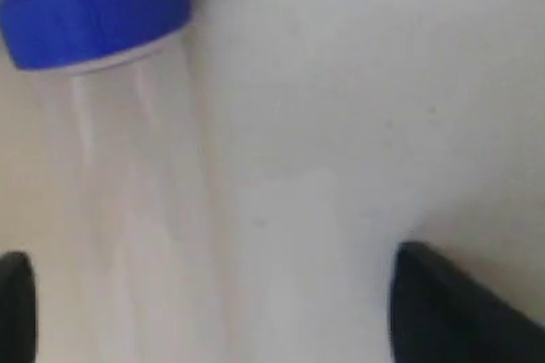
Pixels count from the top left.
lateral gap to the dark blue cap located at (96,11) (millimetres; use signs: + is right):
-17
